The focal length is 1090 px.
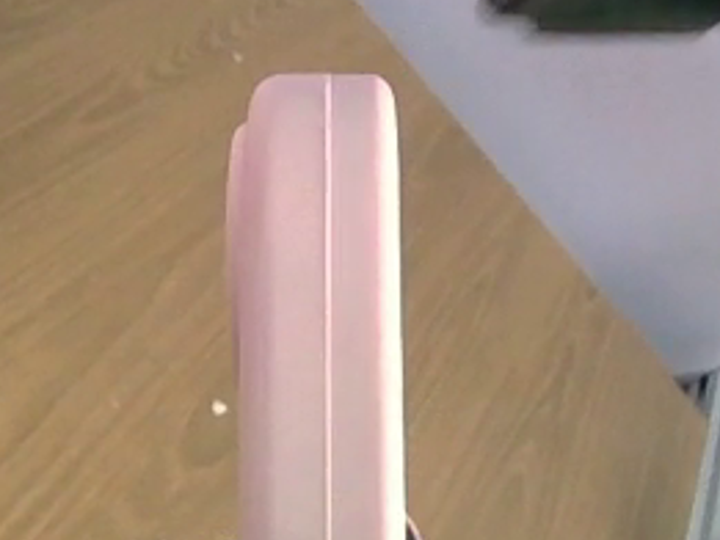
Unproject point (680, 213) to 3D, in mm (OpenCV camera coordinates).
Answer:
(223, -40, 767)

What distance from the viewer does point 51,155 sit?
458 mm

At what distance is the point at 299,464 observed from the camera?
80 mm

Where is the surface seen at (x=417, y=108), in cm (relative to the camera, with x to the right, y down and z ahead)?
(3.7, -10.6, 70.8)

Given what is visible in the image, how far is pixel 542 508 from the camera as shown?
57.9 centimetres

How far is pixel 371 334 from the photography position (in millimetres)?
83

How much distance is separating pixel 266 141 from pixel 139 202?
40.4 centimetres

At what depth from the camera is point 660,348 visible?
831 millimetres

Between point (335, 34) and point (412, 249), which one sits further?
point (335, 34)

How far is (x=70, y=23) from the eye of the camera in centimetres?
51.0

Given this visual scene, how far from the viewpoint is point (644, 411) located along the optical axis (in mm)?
712

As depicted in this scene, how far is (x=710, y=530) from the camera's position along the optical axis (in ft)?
2.26

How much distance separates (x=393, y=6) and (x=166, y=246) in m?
0.34

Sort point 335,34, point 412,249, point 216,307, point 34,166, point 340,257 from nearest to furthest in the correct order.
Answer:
point 340,257
point 34,166
point 216,307
point 412,249
point 335,34

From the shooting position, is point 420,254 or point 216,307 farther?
point 420,254

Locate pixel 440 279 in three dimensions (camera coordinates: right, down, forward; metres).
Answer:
(0.045, 0.005, 0.621)

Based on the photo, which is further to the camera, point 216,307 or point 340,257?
point 216,307

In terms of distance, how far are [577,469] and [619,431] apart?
6.7 centimetres

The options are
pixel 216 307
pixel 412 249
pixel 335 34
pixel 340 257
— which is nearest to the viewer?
pixel 340 257

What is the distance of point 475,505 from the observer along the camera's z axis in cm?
54.0

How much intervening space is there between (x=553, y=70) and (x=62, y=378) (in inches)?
18.05

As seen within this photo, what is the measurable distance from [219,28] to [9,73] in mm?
157

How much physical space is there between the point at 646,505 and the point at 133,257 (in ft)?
1.18
